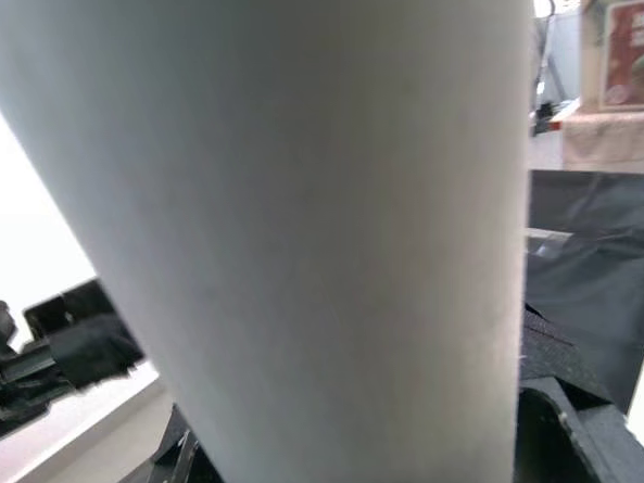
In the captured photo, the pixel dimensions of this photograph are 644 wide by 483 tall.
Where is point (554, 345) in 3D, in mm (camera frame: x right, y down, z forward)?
(38, 17, 72)

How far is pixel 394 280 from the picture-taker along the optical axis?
4.9cm

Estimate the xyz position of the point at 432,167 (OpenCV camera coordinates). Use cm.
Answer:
(1.1, -0.8, 4.5)

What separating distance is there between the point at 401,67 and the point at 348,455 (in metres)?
0.049

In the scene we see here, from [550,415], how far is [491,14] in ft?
0.181

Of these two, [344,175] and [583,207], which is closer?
[344,175]

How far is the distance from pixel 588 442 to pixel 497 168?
1.64 inches

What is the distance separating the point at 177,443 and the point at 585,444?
2.31 inches

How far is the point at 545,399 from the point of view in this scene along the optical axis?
0.065 m

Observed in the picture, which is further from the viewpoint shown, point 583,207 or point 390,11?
point 583,207

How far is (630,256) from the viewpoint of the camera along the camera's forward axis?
1.549ft

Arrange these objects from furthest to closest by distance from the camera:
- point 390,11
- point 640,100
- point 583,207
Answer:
1. point 640,100
2. point 583,207
3. point 390,11

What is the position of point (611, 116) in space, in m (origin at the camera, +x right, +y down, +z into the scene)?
(0.586, -0.252, 0.888)

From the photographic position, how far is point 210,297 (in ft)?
0.159

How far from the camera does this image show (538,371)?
0.221 feet

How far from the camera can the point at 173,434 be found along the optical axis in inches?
2.71

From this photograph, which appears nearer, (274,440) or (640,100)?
(274,440)

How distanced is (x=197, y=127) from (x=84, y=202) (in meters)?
0.017

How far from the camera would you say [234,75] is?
39 mm

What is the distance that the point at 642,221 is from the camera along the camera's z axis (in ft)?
1.757

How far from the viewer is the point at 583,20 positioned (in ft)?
2.843

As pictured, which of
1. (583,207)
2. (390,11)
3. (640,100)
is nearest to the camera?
(390,11)

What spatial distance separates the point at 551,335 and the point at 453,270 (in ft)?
0.119
